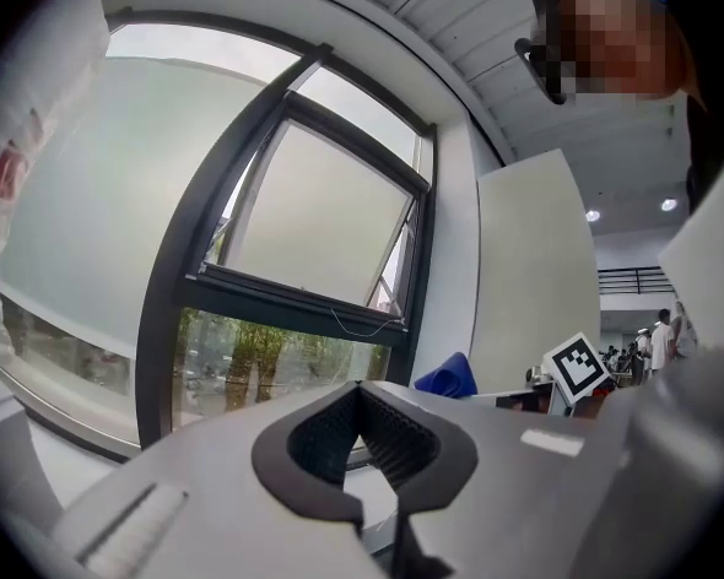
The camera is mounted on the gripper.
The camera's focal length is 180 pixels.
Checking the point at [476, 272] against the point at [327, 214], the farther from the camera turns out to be the point at [327, 214].
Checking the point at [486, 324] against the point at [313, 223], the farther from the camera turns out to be the point at [313, 223].
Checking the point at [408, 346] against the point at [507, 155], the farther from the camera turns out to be the point at [507, 155].
